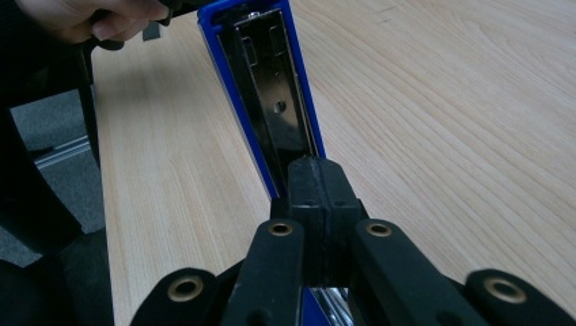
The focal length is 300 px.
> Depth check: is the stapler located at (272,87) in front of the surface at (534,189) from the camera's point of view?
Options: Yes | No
Yes
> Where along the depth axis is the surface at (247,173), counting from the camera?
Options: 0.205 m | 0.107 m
0.205 m
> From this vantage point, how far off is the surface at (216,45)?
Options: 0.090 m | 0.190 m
0.090 m
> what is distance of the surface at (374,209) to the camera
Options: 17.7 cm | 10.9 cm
17.7 cm
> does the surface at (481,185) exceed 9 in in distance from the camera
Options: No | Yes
No
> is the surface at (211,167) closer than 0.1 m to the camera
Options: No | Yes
No
